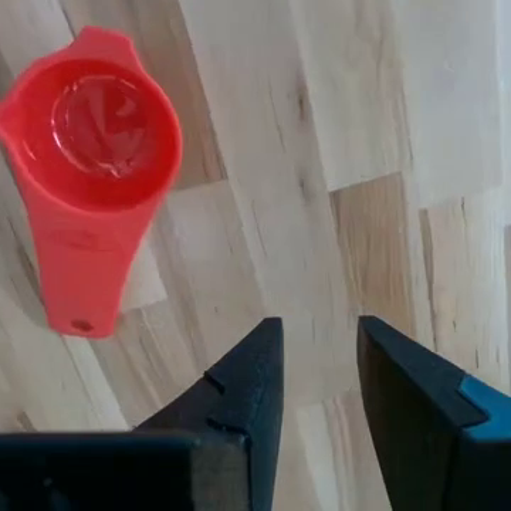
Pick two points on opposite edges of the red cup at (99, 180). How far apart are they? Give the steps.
Actual size: about 6.1 cm
Edges: (26, 202), (180, 156)
Size in the image = sqrt((180 - 26)^2 + (202 - 156)^2) = 161 px
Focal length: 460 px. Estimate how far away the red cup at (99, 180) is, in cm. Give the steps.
Depth = focal length * actual size / size in the image = 460 * 6.1 / 161 = 17.4 cm
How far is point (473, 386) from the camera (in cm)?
7.1
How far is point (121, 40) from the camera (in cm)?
15.3
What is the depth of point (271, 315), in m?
0.24
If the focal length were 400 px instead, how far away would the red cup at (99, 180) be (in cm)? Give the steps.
Depth = focal length * actual size / size in the image = 400 * 6.1 / 161 = 15.2 cm
